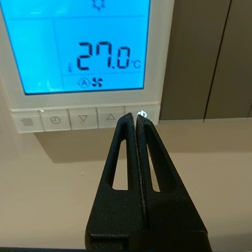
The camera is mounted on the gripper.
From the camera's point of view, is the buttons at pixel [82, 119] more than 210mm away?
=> no
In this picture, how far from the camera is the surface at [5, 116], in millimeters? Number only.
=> 148
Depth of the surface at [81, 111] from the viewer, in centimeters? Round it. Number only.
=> 13
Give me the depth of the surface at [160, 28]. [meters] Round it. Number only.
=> 0.11
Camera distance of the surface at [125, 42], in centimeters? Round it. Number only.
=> 11
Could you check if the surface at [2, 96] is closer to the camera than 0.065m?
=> no
